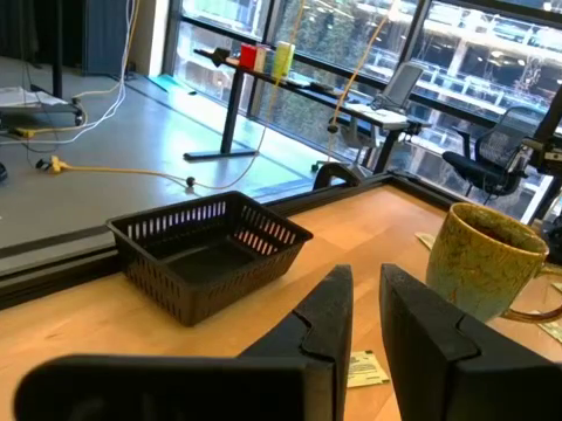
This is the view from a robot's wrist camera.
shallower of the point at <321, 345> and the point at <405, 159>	The point at <321, 345>.
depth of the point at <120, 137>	310 cm.
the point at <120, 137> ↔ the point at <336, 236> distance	296 cm.
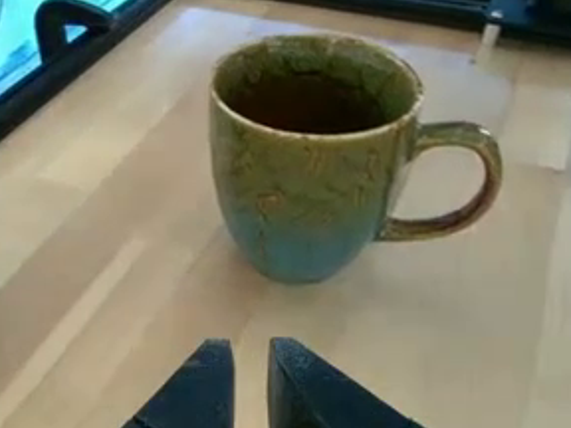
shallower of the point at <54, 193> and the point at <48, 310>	The point at <48, 310>.
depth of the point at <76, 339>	33 cm.
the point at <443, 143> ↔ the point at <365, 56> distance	7 cm.
